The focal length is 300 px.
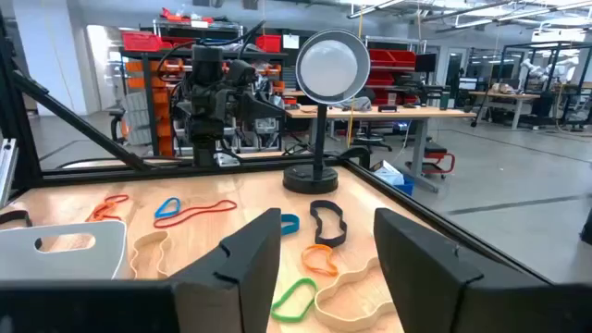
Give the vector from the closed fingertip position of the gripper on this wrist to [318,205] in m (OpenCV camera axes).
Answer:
(0.030, 0.053, 0.462)

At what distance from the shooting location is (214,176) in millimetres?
736

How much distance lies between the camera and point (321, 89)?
51.8 cm

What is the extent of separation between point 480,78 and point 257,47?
14.538 feet

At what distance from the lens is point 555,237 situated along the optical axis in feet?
6.554

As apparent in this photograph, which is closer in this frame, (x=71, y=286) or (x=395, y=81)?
(x=71, y=286)

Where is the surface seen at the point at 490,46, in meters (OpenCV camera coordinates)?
(3.310, -2.074, 5.115)

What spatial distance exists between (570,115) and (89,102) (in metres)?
7.608

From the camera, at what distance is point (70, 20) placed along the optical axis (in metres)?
4.494

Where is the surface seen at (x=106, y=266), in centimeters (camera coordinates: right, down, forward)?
(-22.4, 11.6, 35.1)

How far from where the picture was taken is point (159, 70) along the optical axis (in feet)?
7.354

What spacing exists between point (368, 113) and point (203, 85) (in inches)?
79.61

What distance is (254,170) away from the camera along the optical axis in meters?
0.768

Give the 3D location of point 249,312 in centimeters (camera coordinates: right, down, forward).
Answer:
(-1.1, 3.2, 6.6)

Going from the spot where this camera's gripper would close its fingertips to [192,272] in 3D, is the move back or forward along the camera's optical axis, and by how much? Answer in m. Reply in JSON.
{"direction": "back", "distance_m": 0.047}

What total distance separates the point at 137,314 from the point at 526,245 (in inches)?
95.23

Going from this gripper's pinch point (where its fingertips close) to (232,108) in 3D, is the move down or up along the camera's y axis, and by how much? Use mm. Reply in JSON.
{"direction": "up", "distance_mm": 133}

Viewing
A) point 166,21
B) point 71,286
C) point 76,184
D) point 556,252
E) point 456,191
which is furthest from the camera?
point 166,21

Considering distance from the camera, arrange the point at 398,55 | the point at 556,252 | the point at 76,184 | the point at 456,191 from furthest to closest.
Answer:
the point at 398,55 > the point at 456,191 > the point at 556,252 > the point at 76,184

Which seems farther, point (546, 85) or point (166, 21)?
point (546, 85)

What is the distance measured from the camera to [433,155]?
305.9 centimetres

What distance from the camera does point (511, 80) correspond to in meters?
4.942

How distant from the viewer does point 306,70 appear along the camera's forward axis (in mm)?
505

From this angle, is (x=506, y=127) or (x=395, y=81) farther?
(x=506, y=127)

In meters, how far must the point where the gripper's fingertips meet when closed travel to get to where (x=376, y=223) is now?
0.018

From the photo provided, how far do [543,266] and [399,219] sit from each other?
2.164 meters

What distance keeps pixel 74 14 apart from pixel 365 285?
5974mm
